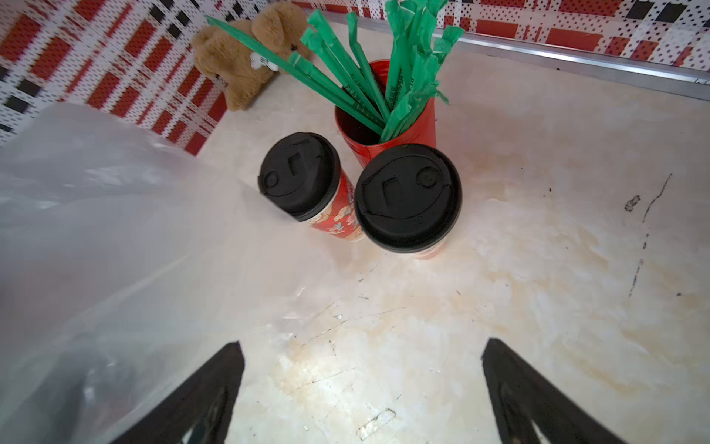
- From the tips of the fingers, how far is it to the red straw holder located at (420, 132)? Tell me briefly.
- Roughly 8.7in.
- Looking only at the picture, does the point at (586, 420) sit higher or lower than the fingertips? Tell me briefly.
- The point at (586, 420) is lower in the picture.
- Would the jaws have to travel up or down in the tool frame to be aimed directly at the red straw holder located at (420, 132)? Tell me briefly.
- Shift up.
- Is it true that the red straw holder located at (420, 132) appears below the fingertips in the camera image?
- No.
